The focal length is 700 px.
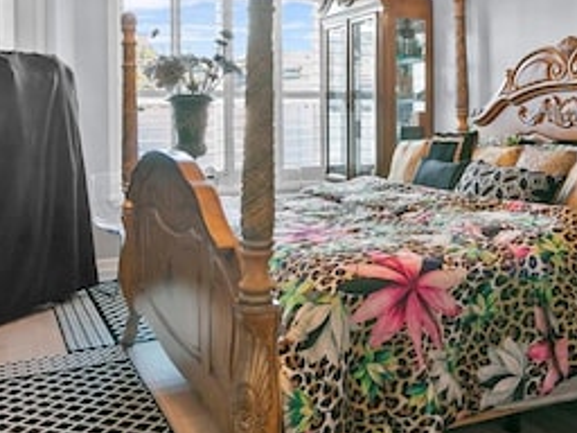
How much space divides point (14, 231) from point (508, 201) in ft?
8.94

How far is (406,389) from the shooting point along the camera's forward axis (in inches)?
77.7

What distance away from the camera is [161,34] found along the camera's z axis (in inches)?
211

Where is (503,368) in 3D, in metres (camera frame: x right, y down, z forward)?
(0.66, 0.45, 2.14)

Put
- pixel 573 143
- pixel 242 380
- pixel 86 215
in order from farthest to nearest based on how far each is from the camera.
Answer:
1. pixel 86 215
2. pixel 573 143
3. pixel 242 380

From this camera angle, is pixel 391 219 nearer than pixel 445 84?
Yes

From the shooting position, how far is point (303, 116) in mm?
5855

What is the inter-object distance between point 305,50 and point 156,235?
3.19 m

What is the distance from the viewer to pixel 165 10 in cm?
537

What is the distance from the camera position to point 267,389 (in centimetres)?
184

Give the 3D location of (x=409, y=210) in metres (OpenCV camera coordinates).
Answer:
(0.52, -0.03, 2.93)

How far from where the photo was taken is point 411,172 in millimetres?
3960

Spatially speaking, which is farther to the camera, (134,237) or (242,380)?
(134,237)

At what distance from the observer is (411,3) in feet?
15.2

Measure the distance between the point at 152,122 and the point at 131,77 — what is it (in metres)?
1.64

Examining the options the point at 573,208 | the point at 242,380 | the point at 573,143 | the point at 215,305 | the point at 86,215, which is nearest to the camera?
the point at 242,380

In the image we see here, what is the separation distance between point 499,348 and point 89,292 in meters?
3.15

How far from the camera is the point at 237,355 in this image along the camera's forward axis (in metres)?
1.93

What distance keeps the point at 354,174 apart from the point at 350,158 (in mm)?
131

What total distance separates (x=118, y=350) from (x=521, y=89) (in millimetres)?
2573

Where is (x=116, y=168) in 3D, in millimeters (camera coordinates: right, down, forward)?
(-1277, -382, 5304)

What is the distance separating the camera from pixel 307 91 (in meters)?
5.78

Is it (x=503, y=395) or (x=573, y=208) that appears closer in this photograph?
(x=503, y=395)
